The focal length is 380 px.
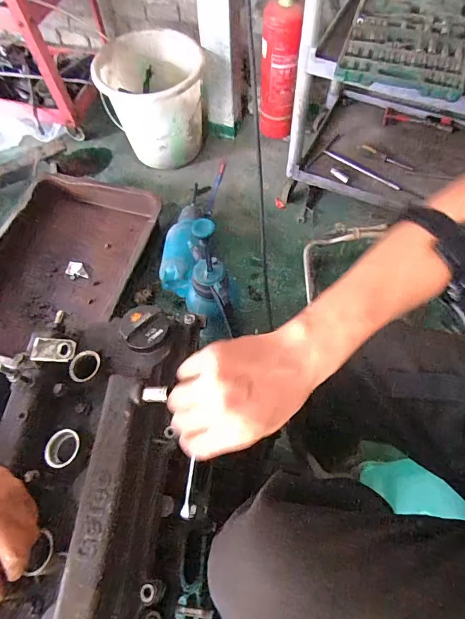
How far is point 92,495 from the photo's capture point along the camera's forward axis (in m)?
0.339

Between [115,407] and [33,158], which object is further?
[33,158]

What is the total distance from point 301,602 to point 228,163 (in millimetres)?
1371

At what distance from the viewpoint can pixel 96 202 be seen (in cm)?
128.6

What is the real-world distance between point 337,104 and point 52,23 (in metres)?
1.091

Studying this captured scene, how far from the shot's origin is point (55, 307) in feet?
3.688

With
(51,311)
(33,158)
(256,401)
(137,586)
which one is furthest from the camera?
(33,158)

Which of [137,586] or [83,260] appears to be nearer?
[137,586]

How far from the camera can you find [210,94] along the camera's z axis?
1.346 meters

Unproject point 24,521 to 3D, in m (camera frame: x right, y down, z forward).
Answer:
(-0.173, 0.177, 0.315)

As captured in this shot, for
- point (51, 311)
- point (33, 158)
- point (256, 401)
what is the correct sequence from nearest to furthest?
1. point (256, 401)
2. point (51, 311)
3. point (33, 158)

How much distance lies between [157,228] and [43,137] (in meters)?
0.610

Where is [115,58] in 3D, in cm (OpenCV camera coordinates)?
(-38.1, -81.7, 127.6)

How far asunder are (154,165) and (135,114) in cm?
20.5

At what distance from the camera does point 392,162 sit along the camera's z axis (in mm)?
1235

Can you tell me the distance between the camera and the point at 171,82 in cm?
137.4

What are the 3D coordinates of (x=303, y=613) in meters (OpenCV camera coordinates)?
(0.049, 0.207, 0.251)

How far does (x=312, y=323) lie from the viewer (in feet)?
0.979

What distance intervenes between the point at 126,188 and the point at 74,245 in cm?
24.6

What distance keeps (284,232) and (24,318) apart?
84.0cm

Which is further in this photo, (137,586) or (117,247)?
(117,247)

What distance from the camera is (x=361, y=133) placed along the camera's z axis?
1341 mm

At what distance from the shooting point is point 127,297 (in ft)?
3.569
